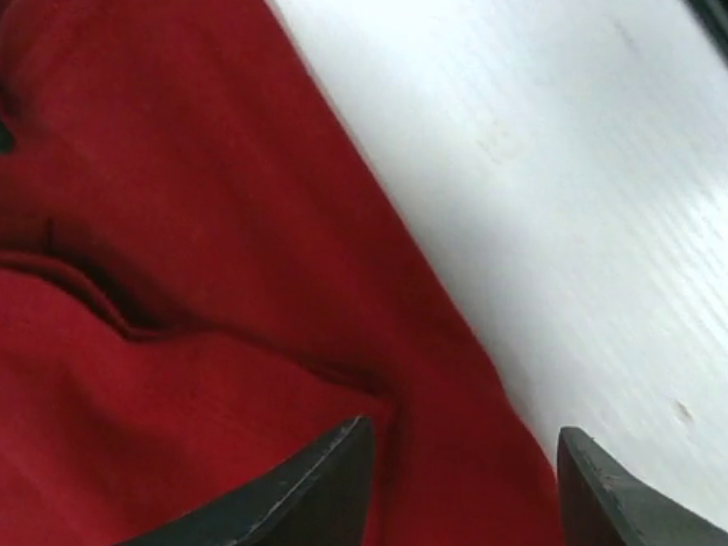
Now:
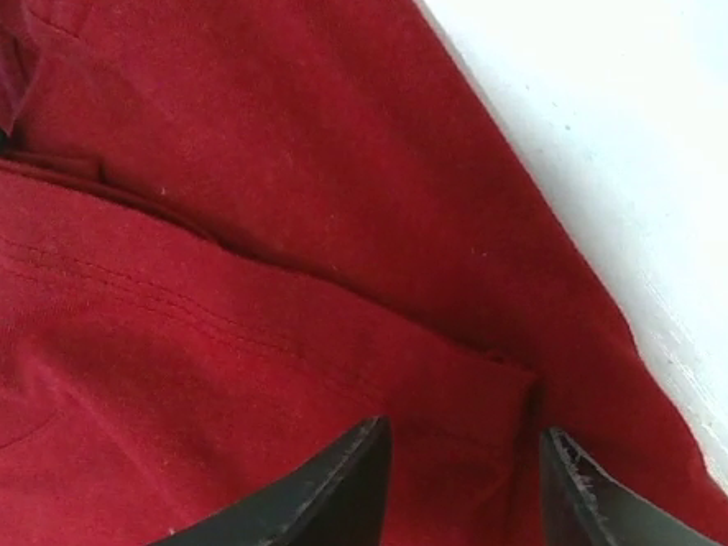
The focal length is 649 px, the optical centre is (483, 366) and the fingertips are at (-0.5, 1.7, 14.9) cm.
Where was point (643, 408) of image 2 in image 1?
[510, 438]
